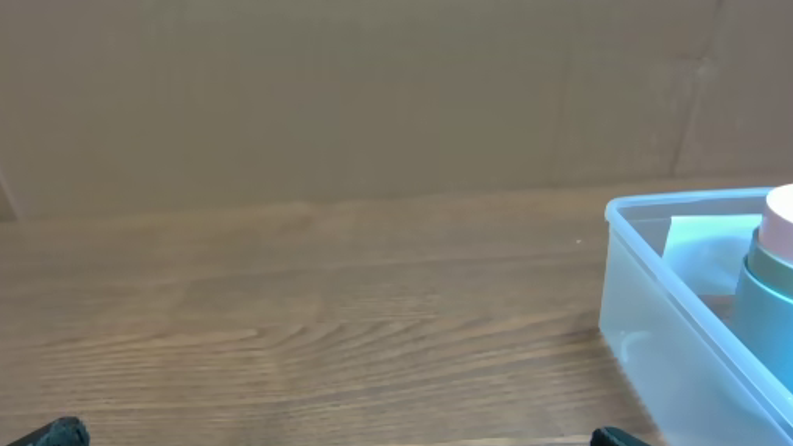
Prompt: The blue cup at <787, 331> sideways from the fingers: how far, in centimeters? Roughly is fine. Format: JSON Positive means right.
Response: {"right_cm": 23}

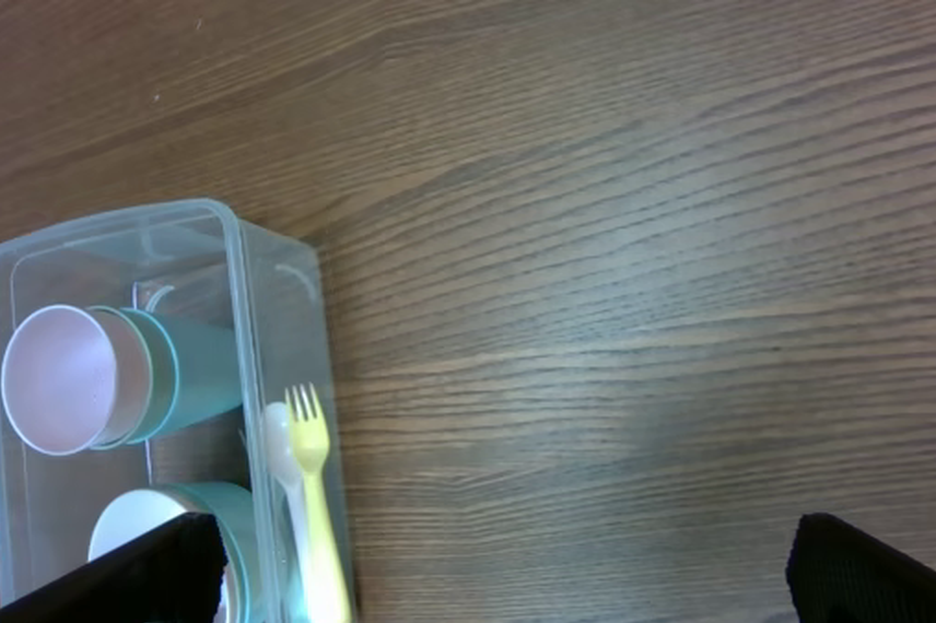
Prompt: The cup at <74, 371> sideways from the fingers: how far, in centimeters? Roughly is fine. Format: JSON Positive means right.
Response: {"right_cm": -21}

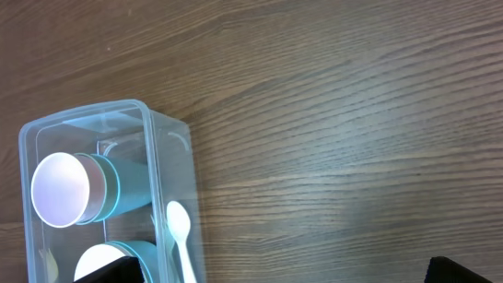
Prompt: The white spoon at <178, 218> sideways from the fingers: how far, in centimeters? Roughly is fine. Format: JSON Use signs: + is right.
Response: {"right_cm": -13}

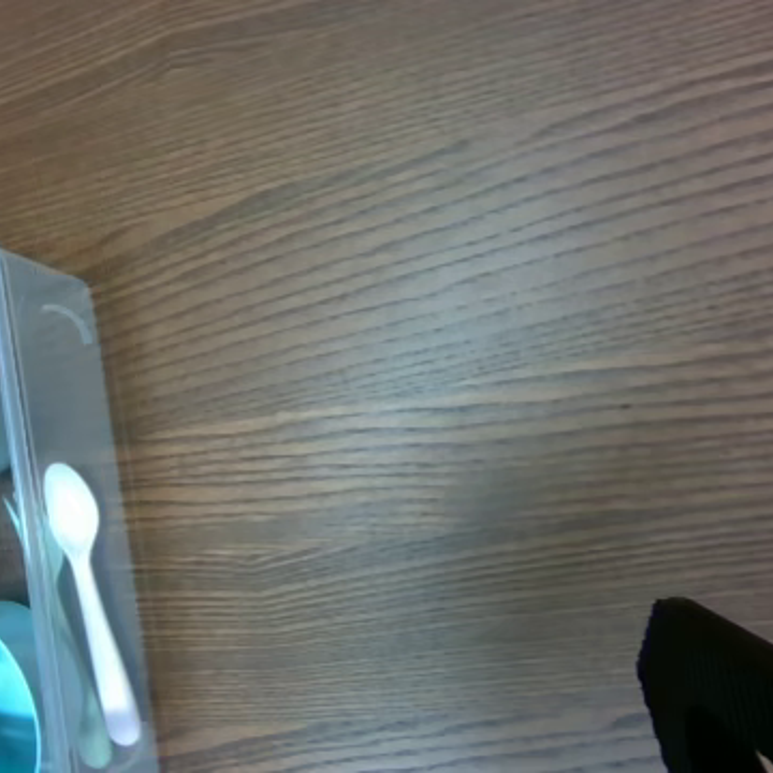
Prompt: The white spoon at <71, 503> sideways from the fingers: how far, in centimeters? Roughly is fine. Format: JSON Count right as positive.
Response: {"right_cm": -13}

